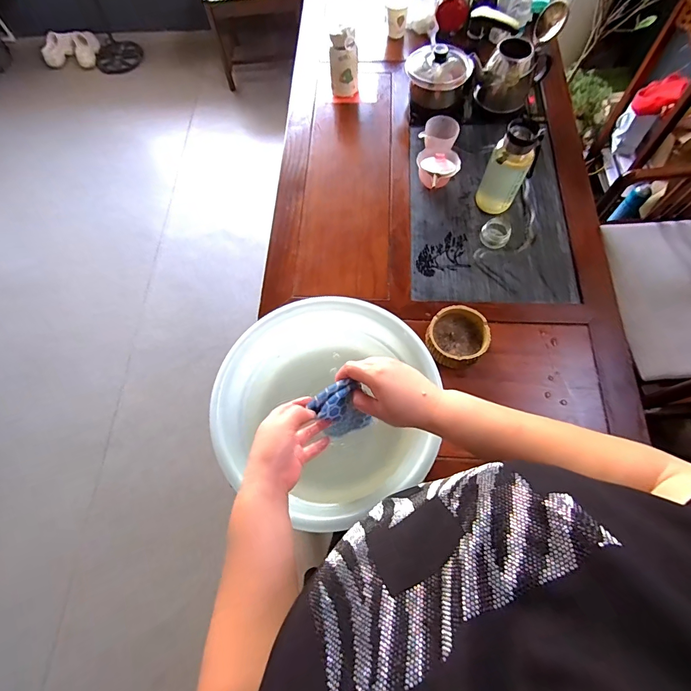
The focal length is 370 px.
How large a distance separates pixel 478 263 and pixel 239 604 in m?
0.776

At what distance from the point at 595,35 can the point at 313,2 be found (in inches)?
39.54

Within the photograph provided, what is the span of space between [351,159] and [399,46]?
0.476m

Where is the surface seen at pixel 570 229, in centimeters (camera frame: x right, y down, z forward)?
(51.5, -26.6, 85.4)

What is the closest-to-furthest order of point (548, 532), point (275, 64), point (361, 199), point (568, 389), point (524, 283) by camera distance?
point (548, 532) < point (568, 389) < point (524, 283) < point (361, 199) < point (275, 64)

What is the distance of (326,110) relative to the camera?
1.037 metres

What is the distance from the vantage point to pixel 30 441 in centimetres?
156.7

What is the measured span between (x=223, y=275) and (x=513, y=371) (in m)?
1.344

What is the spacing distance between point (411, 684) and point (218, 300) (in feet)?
5.263

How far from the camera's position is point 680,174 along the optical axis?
1.005 m

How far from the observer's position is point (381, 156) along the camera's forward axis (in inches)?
38.30

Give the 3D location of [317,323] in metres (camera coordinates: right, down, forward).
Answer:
(-0.052, -0.040, 0.688)

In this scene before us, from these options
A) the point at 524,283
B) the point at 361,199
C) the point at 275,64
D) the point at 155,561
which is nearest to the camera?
the point at 524,283

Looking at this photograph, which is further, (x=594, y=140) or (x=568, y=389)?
(x=594, y=140)

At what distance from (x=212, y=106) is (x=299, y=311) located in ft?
6.445

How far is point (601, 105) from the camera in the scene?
1.511 meters

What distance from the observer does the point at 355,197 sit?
92.9cm

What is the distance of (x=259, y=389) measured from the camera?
692 mm

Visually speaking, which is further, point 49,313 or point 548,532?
point 49,313

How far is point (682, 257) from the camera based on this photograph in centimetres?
106.6

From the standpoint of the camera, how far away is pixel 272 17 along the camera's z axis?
178.3cm

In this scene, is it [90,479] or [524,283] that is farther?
[90,479]

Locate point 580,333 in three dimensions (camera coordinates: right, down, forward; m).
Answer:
(0.486, -0.024, 0.771)
